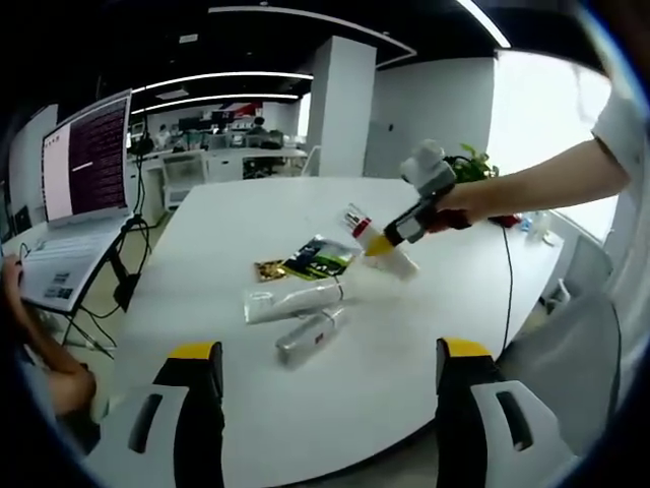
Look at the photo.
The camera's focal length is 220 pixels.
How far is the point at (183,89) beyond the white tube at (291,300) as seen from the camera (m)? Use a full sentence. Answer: The range offset of the point at (183,89) beyond the white tube at (291,300) is 3.31 m.
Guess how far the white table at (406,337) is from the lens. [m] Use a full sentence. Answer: From where the picture was taken, the white table at (406,337) is about 0.29 m away.
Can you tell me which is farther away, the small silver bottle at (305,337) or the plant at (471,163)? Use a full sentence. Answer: Out of the small silver bottle at (305,337) and the plant at (471,163), the one further from the camera is the plant.
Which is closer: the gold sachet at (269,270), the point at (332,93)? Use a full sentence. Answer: In this photo, of the gold sachet at (269,270) and the point at (332,93), the one closer to the camera is the gold sachet at (269,270).
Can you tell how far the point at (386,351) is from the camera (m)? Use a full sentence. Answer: The distance from the camera to the point at (386,351) is 0.27 m.
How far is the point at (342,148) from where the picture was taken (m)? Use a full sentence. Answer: Relative to the camera, the point at (342,148) sits at a depth of 2.88 m.
